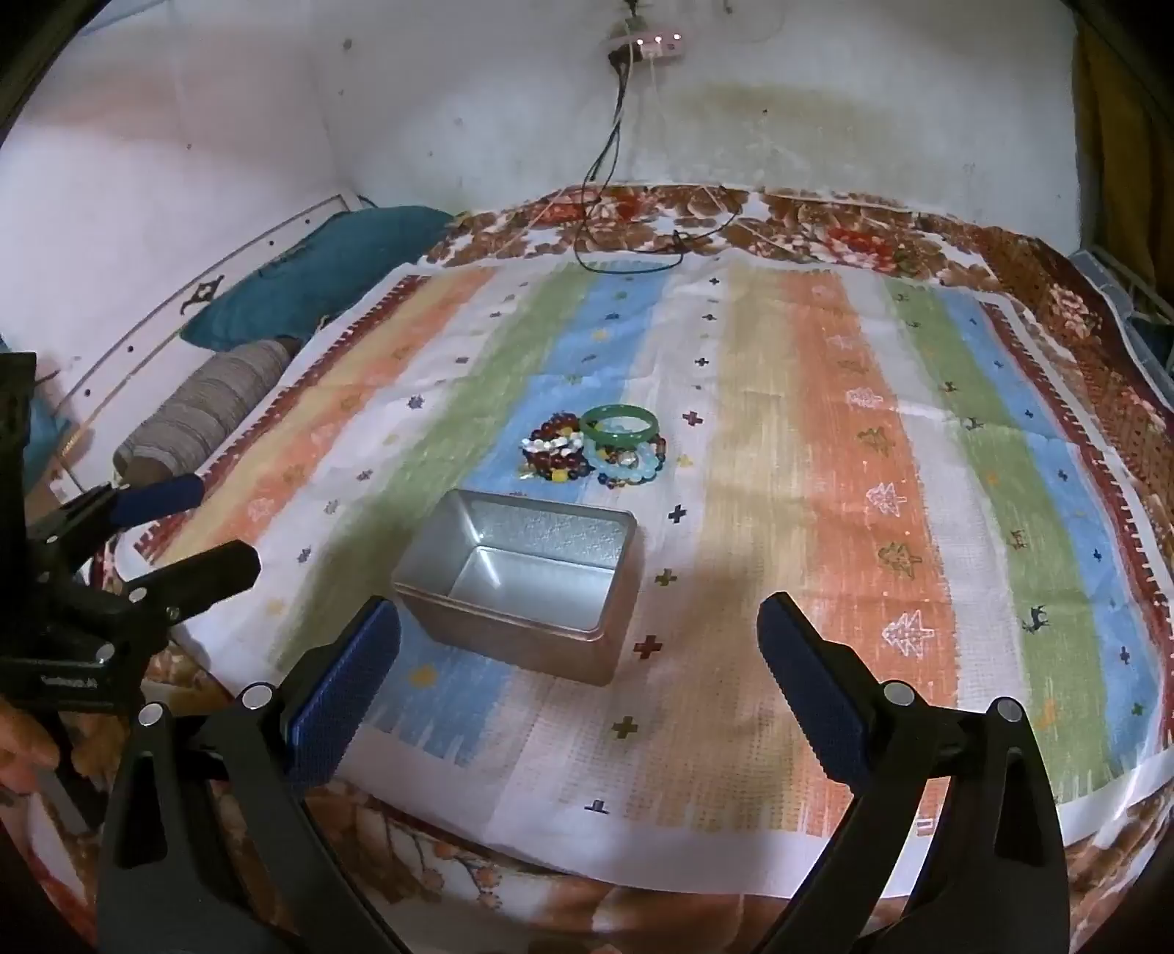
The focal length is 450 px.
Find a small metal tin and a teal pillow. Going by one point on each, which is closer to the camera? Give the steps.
Small metal tin: at (532, 584), depth: about 32.3 cm
Teal pillow: at (312, 282), depth: about 76.2 cm
Comparison: 32.3 < 76.2
Closer: small metal tin
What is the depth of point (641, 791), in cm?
20.4
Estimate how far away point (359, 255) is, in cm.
84.2
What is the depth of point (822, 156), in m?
0.702
